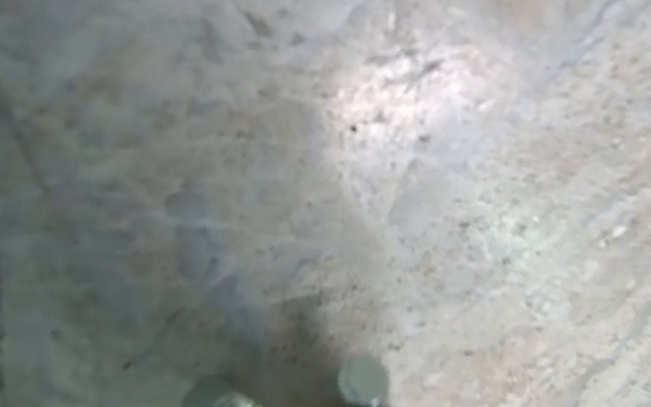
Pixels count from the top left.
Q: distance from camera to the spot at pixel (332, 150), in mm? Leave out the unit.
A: 70
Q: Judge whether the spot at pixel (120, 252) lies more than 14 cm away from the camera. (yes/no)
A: no
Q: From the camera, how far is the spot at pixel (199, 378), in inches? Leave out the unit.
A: 3.3
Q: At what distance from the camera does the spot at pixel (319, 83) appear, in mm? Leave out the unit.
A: 65
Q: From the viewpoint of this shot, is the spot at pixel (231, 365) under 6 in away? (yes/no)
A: yes
